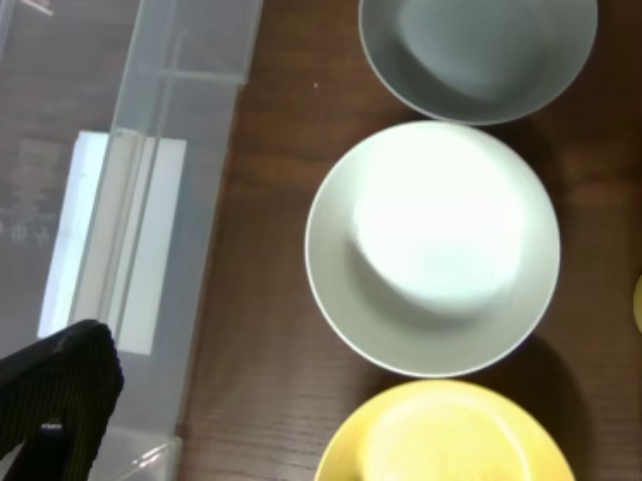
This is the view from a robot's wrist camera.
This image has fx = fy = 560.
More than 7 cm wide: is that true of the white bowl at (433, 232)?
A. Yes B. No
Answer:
A
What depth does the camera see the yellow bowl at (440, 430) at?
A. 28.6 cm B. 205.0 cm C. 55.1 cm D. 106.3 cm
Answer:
A
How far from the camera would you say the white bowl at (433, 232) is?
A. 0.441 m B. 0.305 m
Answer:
B
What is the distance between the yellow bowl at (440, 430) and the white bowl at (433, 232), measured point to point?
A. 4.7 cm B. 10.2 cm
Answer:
B
